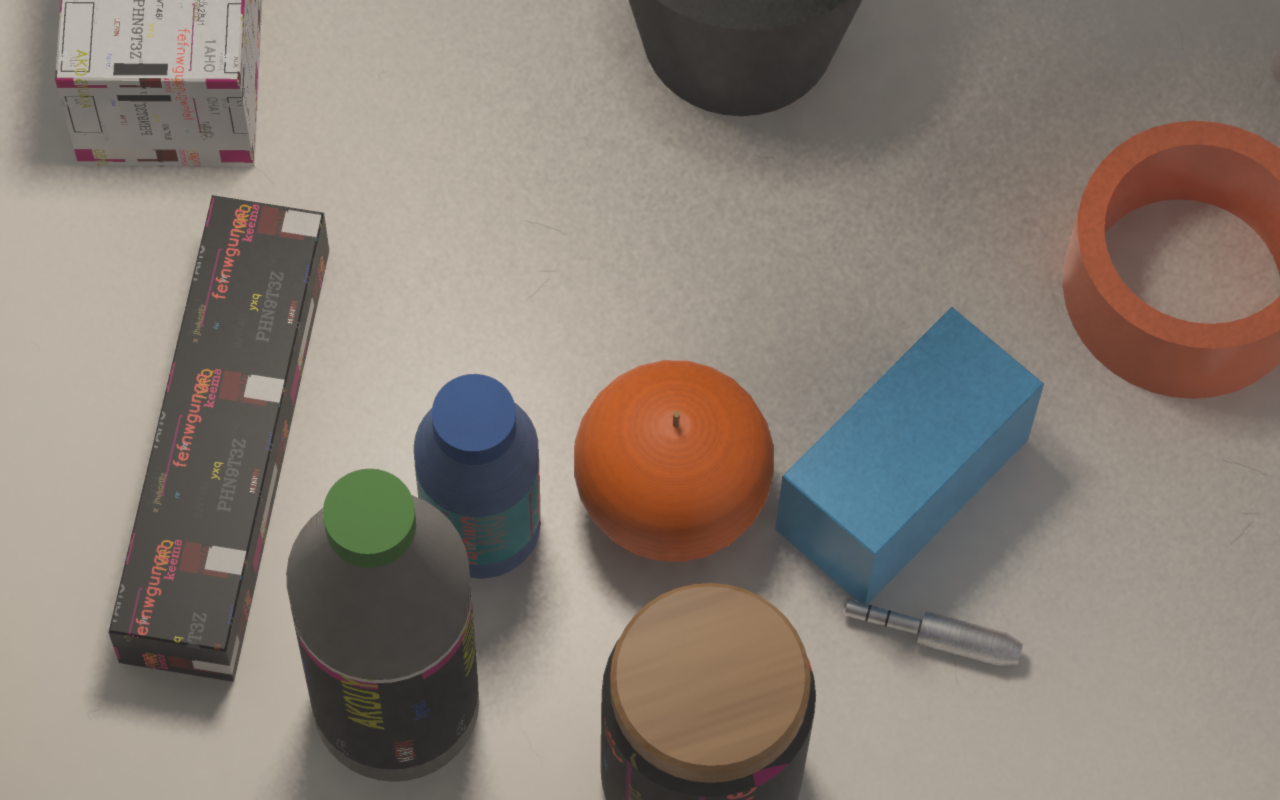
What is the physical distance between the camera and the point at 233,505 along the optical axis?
4.556 ft

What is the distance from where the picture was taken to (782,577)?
1419 millimetres

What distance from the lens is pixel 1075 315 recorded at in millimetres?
1453

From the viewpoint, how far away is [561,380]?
1.449m

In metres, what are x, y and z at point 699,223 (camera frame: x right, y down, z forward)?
(0.024, -0.070, 1.477)

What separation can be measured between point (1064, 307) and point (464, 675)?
11.79 inches

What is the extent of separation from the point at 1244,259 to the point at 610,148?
255 millimetres

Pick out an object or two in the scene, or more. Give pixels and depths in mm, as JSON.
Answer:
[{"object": "jar", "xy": [706, 700], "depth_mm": 1281}, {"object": "box", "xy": [220, 440], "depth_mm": 1399}]

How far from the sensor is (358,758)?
4.483ft

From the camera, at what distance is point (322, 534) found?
1.246 meters

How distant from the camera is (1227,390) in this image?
144.8cm

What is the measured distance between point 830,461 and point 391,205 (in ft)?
0.724

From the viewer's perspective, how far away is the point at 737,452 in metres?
1.370

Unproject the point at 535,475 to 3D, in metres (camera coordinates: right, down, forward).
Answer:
(-0.038, 0.028, 1.362)

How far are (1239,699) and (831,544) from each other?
165mm
